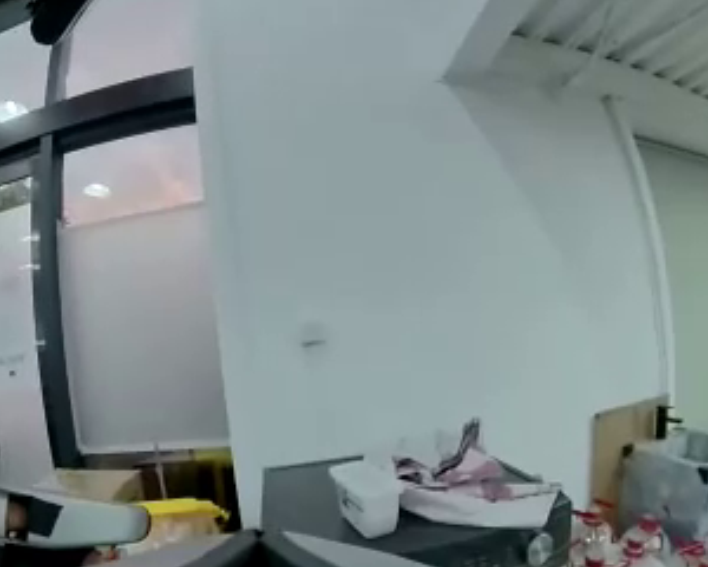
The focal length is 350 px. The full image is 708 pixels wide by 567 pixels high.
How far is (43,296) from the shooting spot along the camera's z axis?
53.12 inches

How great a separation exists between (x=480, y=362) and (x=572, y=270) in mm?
667

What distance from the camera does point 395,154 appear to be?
1564mm

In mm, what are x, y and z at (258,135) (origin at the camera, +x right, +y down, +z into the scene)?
(-372, -630, 1458)

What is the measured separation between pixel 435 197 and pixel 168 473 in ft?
5.823

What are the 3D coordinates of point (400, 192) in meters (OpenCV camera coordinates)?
(0.194, -0.375, 1.537)

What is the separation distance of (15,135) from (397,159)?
6.548ft

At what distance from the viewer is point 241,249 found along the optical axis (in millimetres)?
1359

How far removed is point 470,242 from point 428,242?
19.4 cm

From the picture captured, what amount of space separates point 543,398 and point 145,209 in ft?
6.824

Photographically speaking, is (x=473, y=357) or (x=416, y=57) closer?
(x=473, y=357)

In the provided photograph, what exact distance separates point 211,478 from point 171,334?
74.7 cm

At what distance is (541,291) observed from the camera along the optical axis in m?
1.614

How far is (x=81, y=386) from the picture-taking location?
136.4cm

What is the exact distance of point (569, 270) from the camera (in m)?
1.674

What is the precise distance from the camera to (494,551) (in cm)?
50.4

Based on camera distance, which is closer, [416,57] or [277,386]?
[277,386]

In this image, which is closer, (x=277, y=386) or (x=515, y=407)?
(x=277, y=386)

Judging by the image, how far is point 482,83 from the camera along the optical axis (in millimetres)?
1750

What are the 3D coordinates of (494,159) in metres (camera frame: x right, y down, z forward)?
(0.648, -0.570, 1.674)

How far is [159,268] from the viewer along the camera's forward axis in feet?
5.100
